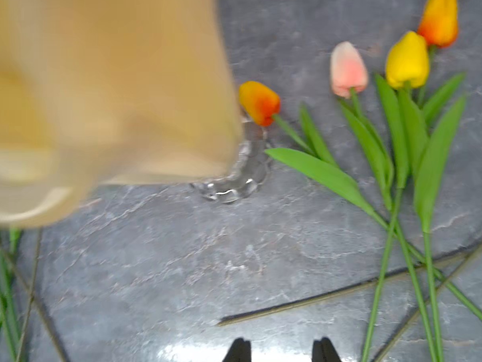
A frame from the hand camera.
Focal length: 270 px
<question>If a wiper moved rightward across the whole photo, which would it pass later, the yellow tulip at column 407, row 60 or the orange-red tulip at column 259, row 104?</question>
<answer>the yellow tulip</answer>
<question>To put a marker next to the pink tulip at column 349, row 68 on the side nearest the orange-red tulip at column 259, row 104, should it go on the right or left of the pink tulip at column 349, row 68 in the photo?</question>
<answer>left</answer>
